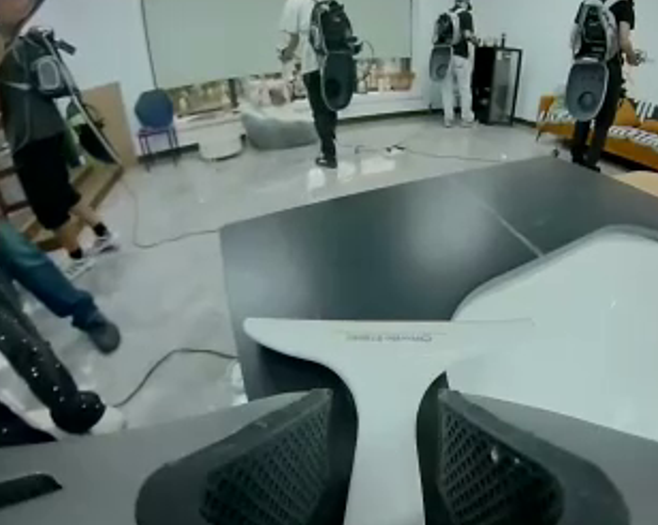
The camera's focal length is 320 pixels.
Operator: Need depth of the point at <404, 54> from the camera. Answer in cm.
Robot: ~380.5 centimeters.
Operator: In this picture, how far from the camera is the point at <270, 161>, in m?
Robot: ~2.961 meters.
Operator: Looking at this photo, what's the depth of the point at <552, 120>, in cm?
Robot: ~261.6 centimeters.
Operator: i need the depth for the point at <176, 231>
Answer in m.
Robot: ~1.960 meters.
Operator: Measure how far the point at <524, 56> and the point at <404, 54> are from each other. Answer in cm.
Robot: ~160.5 centimeters.
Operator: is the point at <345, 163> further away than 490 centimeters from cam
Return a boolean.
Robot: False
